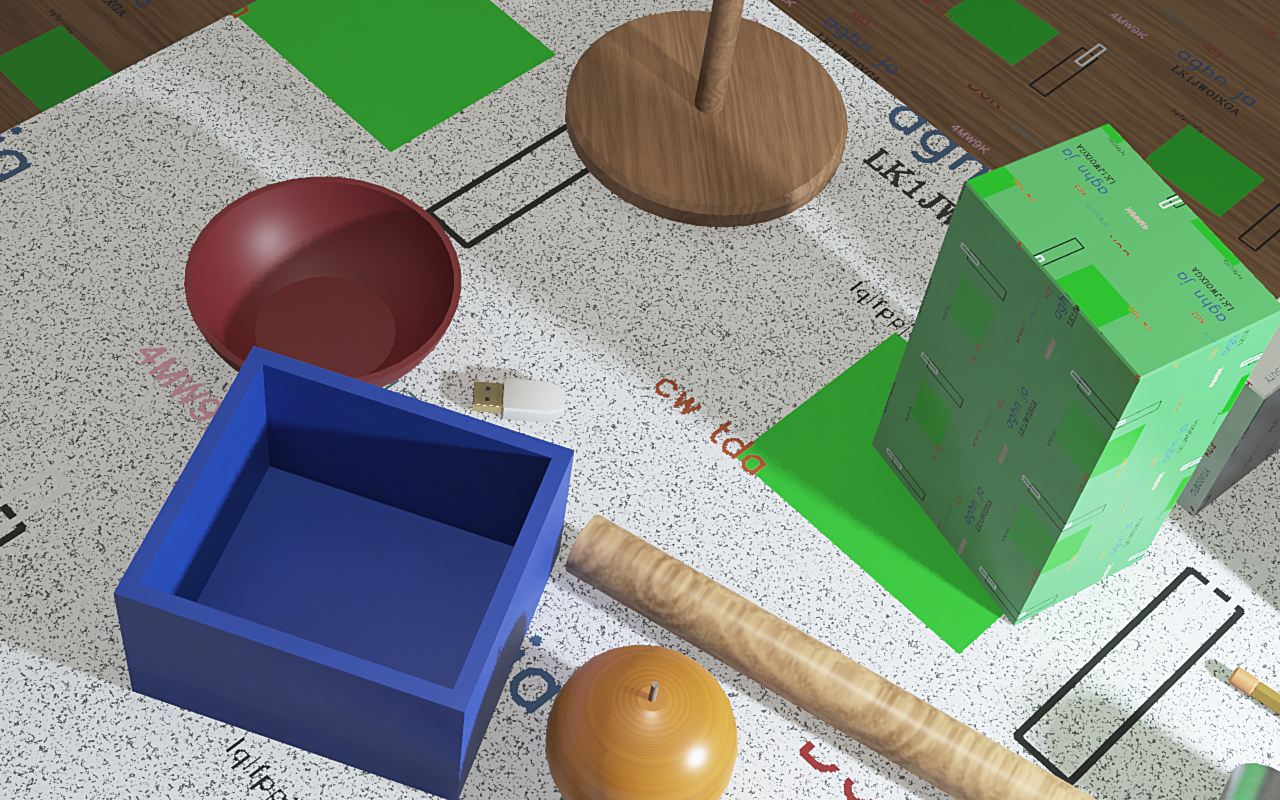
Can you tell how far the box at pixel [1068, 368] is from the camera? 26.7 inches
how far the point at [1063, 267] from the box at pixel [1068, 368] 1.4 inches
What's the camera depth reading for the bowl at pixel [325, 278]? 32.8 inches
